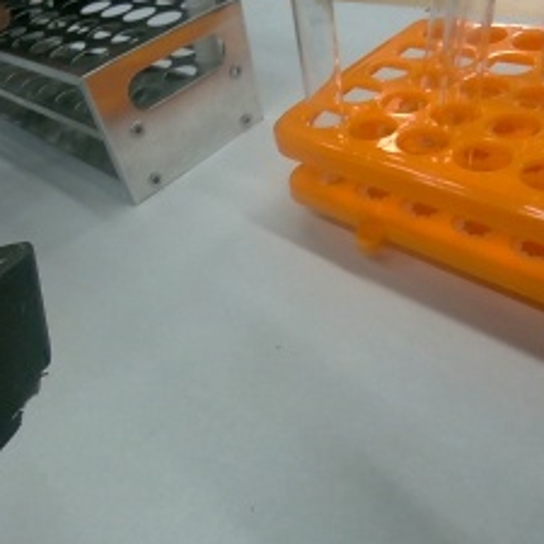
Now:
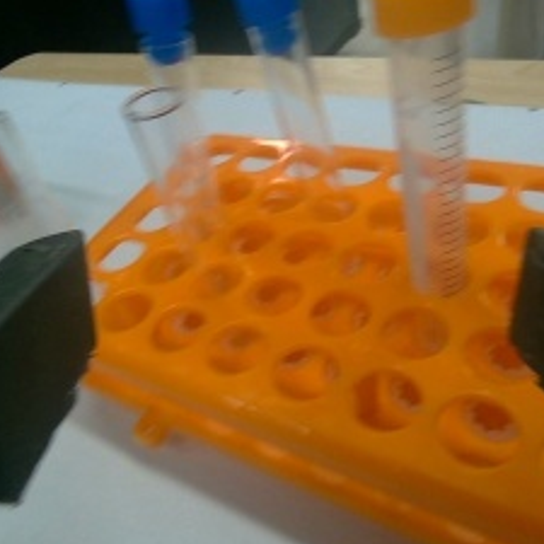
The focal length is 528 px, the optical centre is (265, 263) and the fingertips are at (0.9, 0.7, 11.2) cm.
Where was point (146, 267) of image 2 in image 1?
[385, 102]
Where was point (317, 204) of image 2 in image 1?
out of view
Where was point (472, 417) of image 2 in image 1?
out of view
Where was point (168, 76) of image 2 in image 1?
out of view
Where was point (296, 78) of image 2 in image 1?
out of view
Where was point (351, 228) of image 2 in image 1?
out of view
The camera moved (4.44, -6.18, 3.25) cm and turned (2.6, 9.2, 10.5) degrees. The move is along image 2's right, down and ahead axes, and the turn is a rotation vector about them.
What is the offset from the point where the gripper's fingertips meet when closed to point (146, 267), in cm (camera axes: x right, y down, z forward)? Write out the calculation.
Same point in image 1: (385, 102)
Lens distortion: small
With the camera's turn undone = (385, 102) rotated by (-2.6, -9.2, -10.5) degrees = (270, 120)
Disparity in y = 120 - 267 = -147 px
Pixels from centre = 120 - 263 = -143 px
Depth = (focal length * move down - pixels from centre * move ahead) / disparity = (528 * (-6.18) - (-143) * 3.25) / (-147) = (-3263.04 - (-464.75)) / (-147) = -2798.29 / (-147) = 19.0 cm
Right of the camera = (x - centre x) * depth / focal length = (146 - 265) * 19.0 / 528 = -4.3 cm
Down from the camera = (y - centre y) * depth / focal length = (267 - 263) * 19.0 / 528 = 0.1 cm
Offset = (right, down, depth) - fingertips = (-4.3, 0.1, 19.0) - (0.9, 0.7, 11.2) = (-5.2, -0.6, 7.8) cm
Is that point where the fingertips would close? no
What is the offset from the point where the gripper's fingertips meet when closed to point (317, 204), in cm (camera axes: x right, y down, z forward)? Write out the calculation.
Same point in image 1: out of view, so can't triangulate
Depth: about 19.5 cm
Right of the camera = (x - centre x) * depth / focal length = (317 - 265) * 19.5 / 528 = 1.9 cm
Down from the camera = (y - centre y) * depth / focal length = (204 - 263) * 19.5 / 528 = -2.2 cm
Offset = (right, down, depth) - fingertips = (1.9, -2.2, 19.5) - (0.9, 0.7, 11.2) = (1.0, -2.9, 8.3) cm
Is that point where the fingertips would close? no
